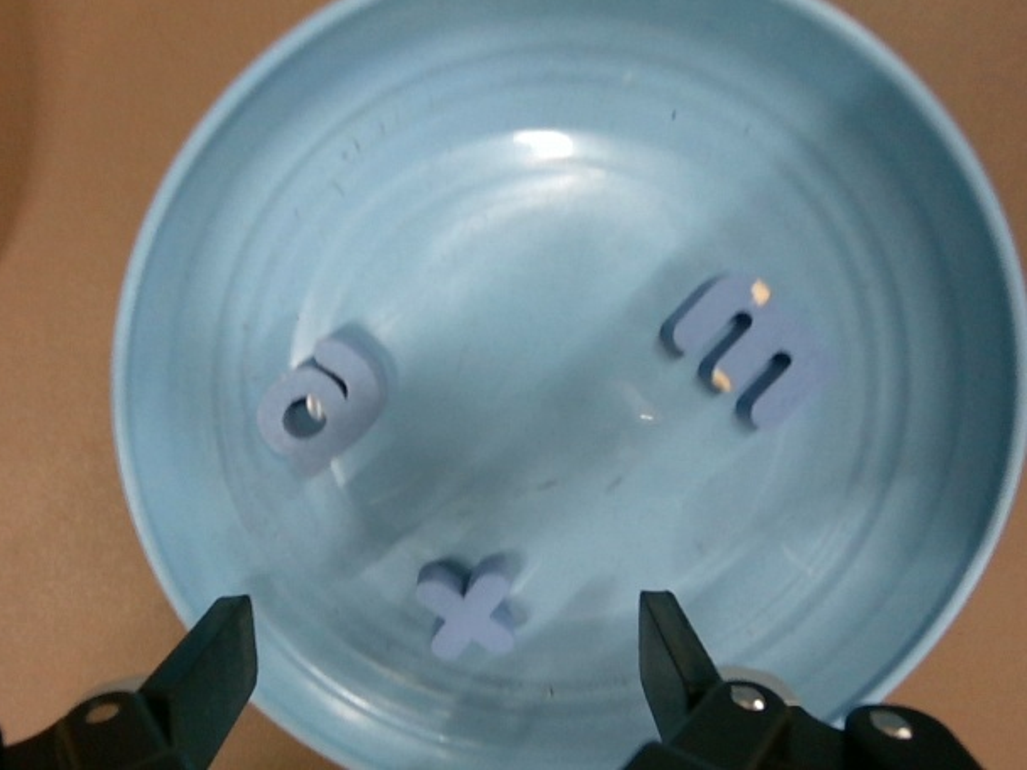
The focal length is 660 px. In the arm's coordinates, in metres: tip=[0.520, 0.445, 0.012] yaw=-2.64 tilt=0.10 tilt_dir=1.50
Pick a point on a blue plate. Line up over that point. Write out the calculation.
Blue plate: pixel (492, 162)
Going straight down, the gripper lands at: (448, 596)
Gap right in the image ~ 0.013 m
Gap up in the image ~ 0.108 m
Image right, in the arm's axes = (cos(yaw), sin(yaw)) = (cos(-2.64), sin(-2.64)) = (-0.877, -0.481)
Image up, in the arm's axes = (-sin(yaw), cos(yaw)) = (0.481, -0.877)
Move = gap right * image right + gap up * image up = 0.013 * (-0.877, -0.481) + 0.108 * (0.481, -0.877) = (0.041, -0.101) m
Target = tip + move = (0.520, 0.445) + (0.041, -0.101) = (0.561, 0.344) m
Length of the move = sqrt(0.041**2 + (-0.101)**2) = 0.109 m
Lined up before moving (within 0.02 m)? 0.109 >= 0.02, so no
